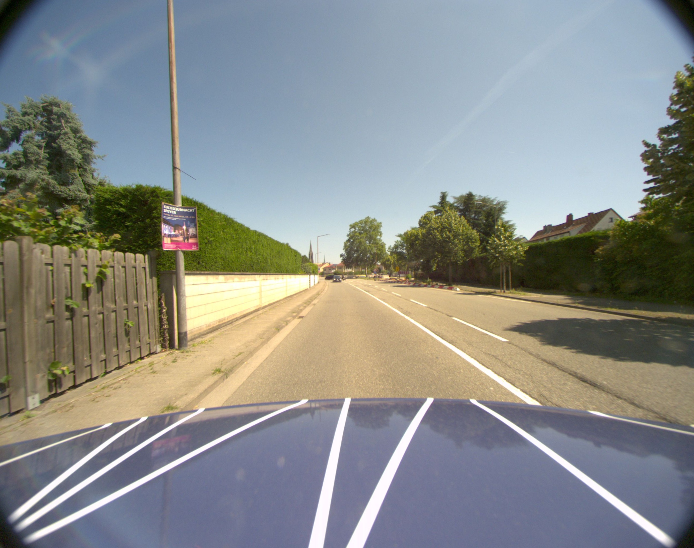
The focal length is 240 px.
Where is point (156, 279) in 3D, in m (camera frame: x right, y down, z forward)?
(-3.68, 0.05, 4.68)

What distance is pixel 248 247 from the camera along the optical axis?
10.8m

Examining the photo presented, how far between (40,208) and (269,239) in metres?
13.2

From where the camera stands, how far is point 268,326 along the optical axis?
7.72 meters

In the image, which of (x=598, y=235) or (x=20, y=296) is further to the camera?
(x=598, y=235)

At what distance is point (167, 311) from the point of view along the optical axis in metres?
4.75

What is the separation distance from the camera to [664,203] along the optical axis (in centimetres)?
1073

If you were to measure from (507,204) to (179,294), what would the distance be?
5569 cm

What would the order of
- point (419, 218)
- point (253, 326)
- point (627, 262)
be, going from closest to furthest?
point (253, 326), point (627, 262), point (419, 218)

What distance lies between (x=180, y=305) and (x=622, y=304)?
1441cm

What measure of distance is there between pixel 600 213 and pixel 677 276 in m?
42.2

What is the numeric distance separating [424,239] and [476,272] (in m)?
7.76

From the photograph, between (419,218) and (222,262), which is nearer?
(222,262)

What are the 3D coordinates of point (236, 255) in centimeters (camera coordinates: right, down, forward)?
(-447, -86, 971)

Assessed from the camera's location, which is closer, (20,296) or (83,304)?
(20,296)

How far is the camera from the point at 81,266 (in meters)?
3.36

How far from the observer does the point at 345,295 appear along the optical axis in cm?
1926

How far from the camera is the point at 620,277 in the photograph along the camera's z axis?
12.4 metres

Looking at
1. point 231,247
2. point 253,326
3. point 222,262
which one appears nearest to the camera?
point 253,326

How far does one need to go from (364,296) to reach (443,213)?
59.6 ft

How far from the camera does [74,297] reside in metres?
3.26

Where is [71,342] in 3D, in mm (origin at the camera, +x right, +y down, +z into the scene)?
(-3610, 859, 3177)

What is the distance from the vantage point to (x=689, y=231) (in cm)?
1063
